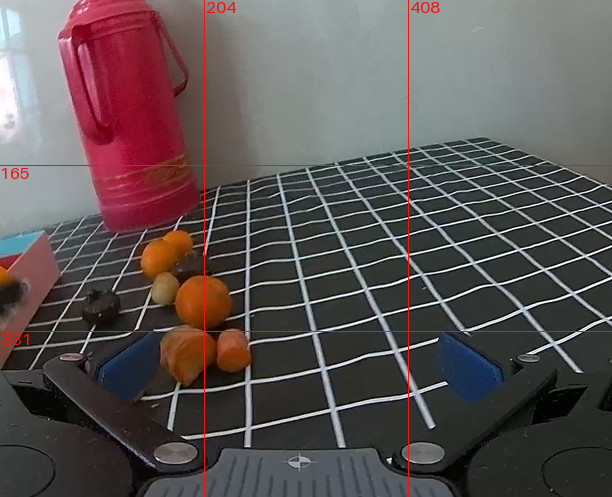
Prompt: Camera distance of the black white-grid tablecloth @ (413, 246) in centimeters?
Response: about 37 cm

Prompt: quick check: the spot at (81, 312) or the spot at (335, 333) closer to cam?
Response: the spot at (335, 333)

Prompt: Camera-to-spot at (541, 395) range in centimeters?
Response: about 7 cm

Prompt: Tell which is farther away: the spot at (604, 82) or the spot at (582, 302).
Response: the spot at (604, 82)

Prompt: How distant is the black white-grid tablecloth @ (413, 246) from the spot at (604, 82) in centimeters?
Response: about 72 cm

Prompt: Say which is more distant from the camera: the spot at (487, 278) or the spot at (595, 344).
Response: the spot at (487, 278)

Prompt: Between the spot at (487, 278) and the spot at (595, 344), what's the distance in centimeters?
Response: about 11 cm

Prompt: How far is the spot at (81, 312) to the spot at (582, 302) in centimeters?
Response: about 39 cm

